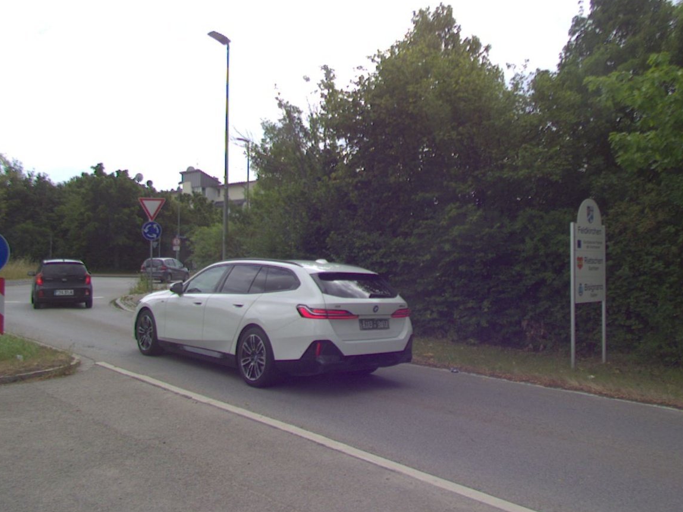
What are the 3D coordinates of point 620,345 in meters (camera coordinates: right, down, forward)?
(4.61, 1.44, 9.70)

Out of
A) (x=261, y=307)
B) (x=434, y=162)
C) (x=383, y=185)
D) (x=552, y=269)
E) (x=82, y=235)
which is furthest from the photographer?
(x=82, y=235)

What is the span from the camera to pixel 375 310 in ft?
20.7

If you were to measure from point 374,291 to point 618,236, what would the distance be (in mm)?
5502

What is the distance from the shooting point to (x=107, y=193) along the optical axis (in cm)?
5136

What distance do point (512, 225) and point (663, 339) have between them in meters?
3.05

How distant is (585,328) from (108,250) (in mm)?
50617

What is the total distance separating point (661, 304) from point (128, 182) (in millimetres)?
48778

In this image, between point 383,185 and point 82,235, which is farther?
point 82,235

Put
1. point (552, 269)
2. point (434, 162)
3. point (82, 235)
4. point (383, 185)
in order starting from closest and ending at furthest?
point (552, 269) < point (434, 162) < point (383, 185) < point (82, 235)

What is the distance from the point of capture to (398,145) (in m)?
11.8

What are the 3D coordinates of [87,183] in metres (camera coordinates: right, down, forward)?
(-22.79, -6.38, 53.87)

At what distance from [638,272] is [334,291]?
6010 mm

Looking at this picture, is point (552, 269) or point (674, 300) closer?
point (674, 300)

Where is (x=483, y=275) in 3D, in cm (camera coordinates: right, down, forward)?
(263, 36, 1090)

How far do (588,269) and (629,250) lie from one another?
0.75 m

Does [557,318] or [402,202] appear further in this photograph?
[402,202]

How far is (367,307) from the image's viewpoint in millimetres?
6142

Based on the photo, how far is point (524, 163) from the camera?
9677mm

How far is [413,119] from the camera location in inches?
434

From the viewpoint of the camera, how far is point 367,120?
11417mm

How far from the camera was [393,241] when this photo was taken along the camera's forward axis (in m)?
12.0

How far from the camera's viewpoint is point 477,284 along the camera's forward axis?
436 inches
